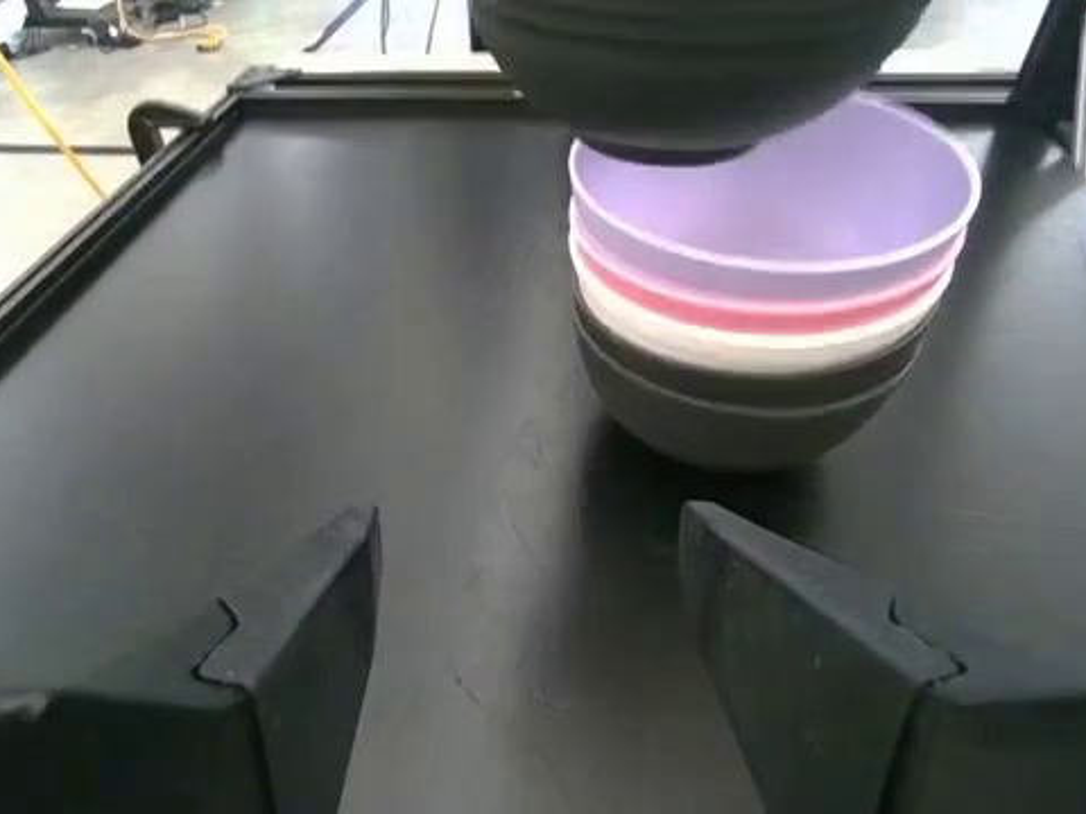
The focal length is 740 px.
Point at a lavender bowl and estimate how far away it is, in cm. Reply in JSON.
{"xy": [820, 218], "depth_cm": 34.1}
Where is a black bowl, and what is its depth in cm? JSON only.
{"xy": [659, 75], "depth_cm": 20.8}
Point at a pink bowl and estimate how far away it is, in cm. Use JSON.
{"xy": [716, 313], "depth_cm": 25.5}
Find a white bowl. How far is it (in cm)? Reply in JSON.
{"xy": [770, 353], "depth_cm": 26.1}
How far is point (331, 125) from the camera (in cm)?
71.5
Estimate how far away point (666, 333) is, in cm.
27.1
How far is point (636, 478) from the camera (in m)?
0.361
